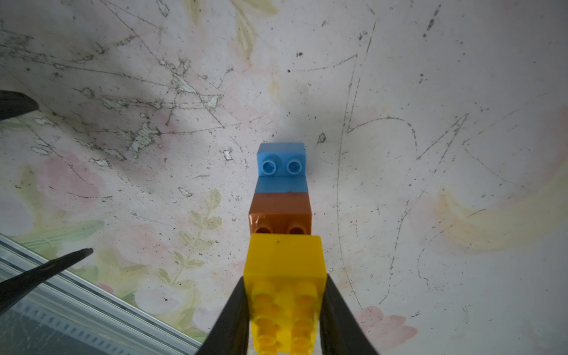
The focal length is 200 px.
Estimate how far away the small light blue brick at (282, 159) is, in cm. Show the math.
Actual span ≈ 3.1 cm
Edges: (257, 160), (305, 159)
Span in the image = √((305 − 257)² + (160 − 159)²) = 48 px
Distance from the camera = focal length × actual span ÷ span in the image = 200 × 3.1 ÷ 48 = 12.9 cm
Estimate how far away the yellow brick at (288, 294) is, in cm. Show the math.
Actual span ≈ 3.0 cm
Edges: (246, 294), (322, 294)
Span in the image = 322 − 246 = 76 px
Distance from the camera = focal length × actual span ÷ span in the image = 200 × 3.0 ÷ 76 = 7.9 cm
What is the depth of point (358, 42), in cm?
15.0
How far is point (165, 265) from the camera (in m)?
0.250
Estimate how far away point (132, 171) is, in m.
0.198
